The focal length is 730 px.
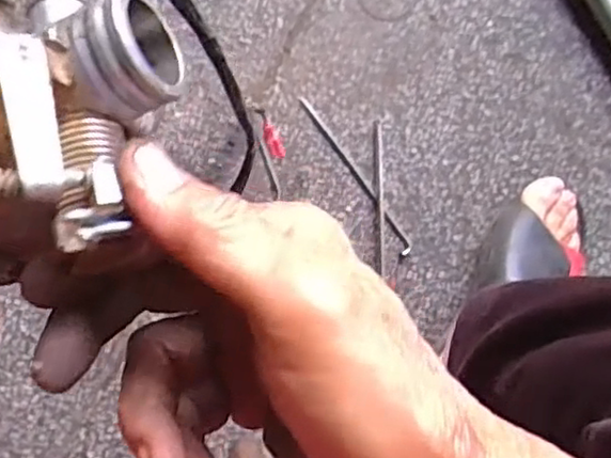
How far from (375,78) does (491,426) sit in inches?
19.52

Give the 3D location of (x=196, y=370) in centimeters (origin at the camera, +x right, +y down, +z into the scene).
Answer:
(-3.3, 4.2, 21.5)

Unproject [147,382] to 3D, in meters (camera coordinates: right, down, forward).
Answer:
(-0.043, 0.042, 0.200)

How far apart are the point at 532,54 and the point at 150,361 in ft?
1.80

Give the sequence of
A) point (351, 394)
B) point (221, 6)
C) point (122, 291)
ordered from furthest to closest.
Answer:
point (221, 6)
point (122, 291)
point (351, 394)

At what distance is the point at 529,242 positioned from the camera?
606 mm

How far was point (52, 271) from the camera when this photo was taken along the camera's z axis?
0.647 ft

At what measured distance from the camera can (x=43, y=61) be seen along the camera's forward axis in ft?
0.58

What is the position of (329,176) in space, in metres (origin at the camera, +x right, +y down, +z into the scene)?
(0.021, -0.046, 0.640)

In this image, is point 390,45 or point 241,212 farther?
point 390,45

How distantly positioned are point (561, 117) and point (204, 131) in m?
0.32

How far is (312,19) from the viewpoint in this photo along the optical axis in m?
0.64

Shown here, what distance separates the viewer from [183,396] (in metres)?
0.21

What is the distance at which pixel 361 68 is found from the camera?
25.22 inches

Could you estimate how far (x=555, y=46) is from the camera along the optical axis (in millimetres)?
657

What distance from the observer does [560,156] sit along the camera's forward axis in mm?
660

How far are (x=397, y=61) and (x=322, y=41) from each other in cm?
6.9

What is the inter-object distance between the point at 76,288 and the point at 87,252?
0.034 feet

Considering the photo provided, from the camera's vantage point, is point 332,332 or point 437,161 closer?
point 332,332

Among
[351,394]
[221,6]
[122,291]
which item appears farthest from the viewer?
[221,6]

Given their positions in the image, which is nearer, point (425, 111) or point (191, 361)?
point (191, 361)

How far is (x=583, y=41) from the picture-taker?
2.163 ft

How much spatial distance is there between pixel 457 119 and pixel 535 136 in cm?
7.4
